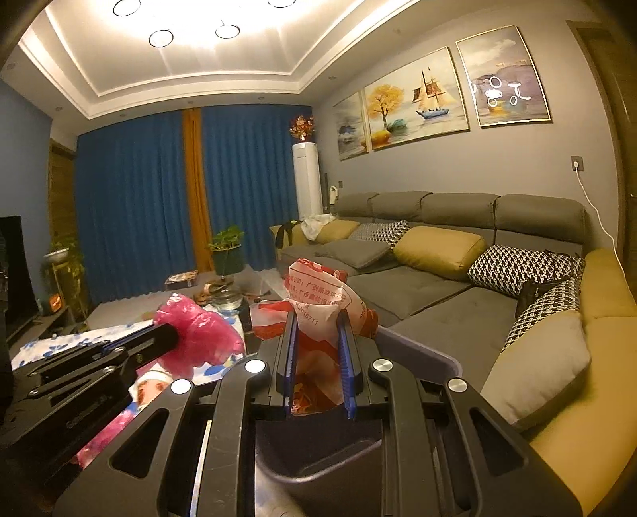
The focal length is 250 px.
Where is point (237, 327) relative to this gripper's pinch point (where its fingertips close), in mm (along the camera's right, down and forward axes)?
(-186, 121, 410)

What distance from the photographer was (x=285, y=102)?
122.50 inches

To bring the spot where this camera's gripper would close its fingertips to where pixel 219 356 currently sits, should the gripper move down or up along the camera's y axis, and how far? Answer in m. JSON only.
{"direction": "down", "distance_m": 0.030}

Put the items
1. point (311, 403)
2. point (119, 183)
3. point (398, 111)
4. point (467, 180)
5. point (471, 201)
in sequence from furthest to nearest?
point (119, 183), point (398, 111), point (467, 180), point (471, 201), point (311, 403)

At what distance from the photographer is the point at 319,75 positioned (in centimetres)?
236.5

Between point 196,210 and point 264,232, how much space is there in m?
1.020

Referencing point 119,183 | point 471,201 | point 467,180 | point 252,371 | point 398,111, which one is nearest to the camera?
point 252,371

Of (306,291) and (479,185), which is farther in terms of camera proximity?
(479,185)

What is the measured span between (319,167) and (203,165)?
1706 mm

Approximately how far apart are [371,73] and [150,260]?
3.550 m

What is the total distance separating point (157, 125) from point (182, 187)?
40.85 inches

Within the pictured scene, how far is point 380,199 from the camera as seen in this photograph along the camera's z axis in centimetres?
229.3

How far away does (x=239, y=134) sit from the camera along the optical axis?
118.52 inches

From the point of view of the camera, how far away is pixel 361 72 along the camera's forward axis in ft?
7.322

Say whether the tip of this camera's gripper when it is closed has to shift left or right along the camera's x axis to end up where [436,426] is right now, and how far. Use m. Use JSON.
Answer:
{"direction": "right", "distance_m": 0.037}

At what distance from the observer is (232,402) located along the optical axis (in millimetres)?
60

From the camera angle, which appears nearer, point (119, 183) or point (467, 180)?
point (467, 180)

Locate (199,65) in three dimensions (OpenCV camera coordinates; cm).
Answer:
(-136.2, -226.1, 192.1)

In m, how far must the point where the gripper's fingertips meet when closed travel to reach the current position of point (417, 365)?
0.221

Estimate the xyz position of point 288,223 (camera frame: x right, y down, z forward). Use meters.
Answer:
(-0.346, -0.442, 2.910)

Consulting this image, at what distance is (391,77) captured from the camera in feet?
6.203

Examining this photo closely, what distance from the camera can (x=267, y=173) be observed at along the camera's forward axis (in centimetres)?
329.0

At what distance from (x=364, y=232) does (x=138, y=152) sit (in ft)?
9.998

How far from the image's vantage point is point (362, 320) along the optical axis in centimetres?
11.5

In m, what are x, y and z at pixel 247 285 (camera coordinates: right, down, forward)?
(-0.452, 0.163, 1.554)

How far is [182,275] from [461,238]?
6.668 feet

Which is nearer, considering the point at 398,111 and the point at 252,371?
the point at 252,371
